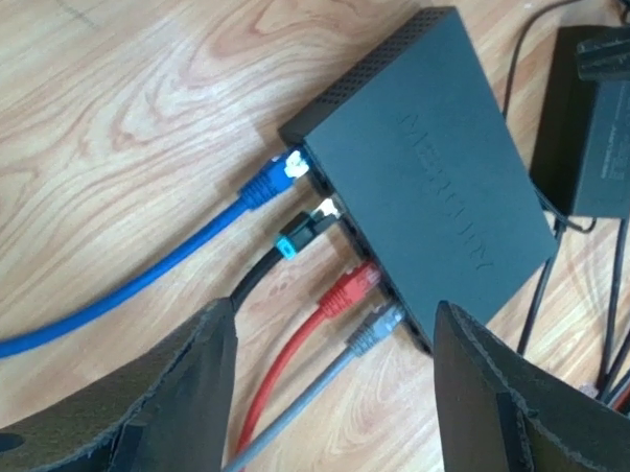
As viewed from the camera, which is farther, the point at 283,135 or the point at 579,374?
the point at 579,374

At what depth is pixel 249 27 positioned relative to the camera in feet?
0.948

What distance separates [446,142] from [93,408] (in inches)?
10.47

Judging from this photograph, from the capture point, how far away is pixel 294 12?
11.73 inches

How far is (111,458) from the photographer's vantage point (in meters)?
0.072

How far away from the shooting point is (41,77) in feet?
0.828

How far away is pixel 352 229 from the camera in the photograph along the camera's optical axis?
1.077ft

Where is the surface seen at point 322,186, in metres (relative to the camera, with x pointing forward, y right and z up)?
(0.313, 0.004, 0.023)

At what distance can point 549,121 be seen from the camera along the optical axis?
1.275 feet

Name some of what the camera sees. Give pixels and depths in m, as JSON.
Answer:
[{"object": "grey plug", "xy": [374, 324], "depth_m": 0.344}, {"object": "black plug", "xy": [300, 230], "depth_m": 0.307}, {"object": "blue plug", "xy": [272, 180], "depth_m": 0.293}, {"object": "red plug", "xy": [347, 292], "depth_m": 0.331}]

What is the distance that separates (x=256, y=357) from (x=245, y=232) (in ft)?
0.210

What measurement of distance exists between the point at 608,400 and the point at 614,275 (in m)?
0.108

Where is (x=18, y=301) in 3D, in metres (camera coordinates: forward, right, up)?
(0.267, -0.115, -0.025)

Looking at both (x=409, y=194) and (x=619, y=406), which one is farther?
(x=619, y=406)

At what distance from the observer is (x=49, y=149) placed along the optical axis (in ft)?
0.853

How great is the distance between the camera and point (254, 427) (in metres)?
0.330

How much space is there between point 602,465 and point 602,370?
469mm

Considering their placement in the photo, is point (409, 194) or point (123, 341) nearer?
point (123, 341)
